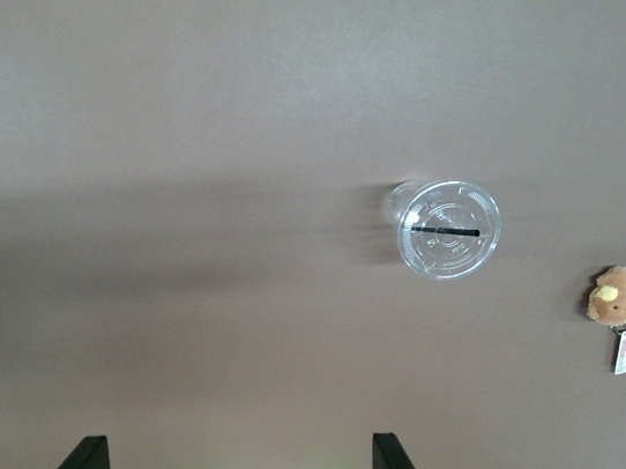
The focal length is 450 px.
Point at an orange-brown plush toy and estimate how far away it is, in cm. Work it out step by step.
Location: (612, 300)
Edge pixels: (612, 267), (612, 325)
Apparent span = 325 − 267 = 58 px
Physical span ≈ 7.5 cm
Depth = focal length × physical span ÷ apparent span = 450 × 7.5 ÷ 58 = 58.2 cm
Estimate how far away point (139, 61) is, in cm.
50.9
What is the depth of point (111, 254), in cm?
58.8
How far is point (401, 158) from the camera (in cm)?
53.8
